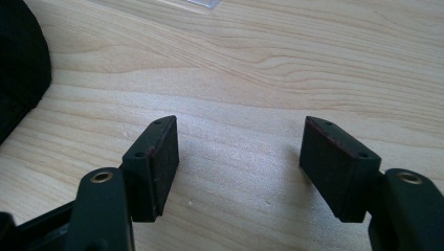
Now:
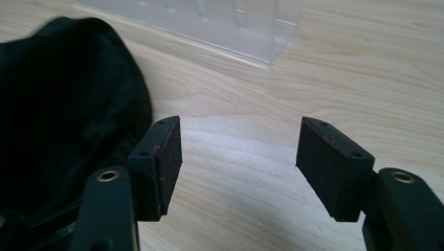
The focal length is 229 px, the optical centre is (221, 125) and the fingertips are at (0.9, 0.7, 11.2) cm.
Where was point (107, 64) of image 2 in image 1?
out of view
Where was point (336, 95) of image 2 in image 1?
[289, 42]
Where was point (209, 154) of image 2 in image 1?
[126, 118]
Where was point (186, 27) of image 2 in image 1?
out of view
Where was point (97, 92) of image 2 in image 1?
out of view
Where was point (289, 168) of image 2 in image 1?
[231, 130]
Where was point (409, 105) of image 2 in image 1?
[370, 51]
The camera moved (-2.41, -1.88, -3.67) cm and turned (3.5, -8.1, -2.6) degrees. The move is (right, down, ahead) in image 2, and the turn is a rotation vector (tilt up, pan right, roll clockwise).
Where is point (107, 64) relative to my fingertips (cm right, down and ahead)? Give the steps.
Same point in image 1: out of view, so can't triangulate
Estimated depth ~ 20.3 cm
Right of the camera = (x - centre x) * depth / focal length = (107 - 221) * 20.3 / 229 = -10.1 cm
Down from the camera = (y - centre y) * depth / focal length = (64 - 125) * 20.3 / 229 = -5.4 cm
From the fingertips = (right, down, depth) - fingertips = (-10.1, -5.4, 20.3) - (0.9, 0.7, 11.2) = (-11.0, -6.1, 9.1) cm
Between the fingers? no
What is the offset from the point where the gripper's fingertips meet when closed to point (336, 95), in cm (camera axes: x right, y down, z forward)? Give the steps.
Same point in image 1: (289, 42)
Lens distortion: small
Corrected for the turn = (289, 42) rotated by (-3.5, 8.1, 2.6) degrees = (328, 57)
Shift in y = 57 - 95 = -38 px
Pixels from centre = 57 - 125 = -68 px
Depth = (focal length * move down - pixels from centre * move ahead) / shift = (229 * (-1.88) - (-68) * (-3.67)) / (-38) = (-430.52 - 249.56) / (-38) = -680.08 / (-38) = 17.9 cm
Right of the camera = (x - centre x) * depth / focal length = (336 - 221) * 17.9 / 229 = 9.0 cm
Down from the camera = (y - centre y) * depth / focal length = (95 - 125) * 17.9 / 229 = -2.3 cm
From the fingertips = (right, down, depth) - fingertips = (9.0, -2.3, 17.9) - (0.9, 0.7, 11.2) = (8.1, -3.0, 6.7) cm
Between the fingers? no
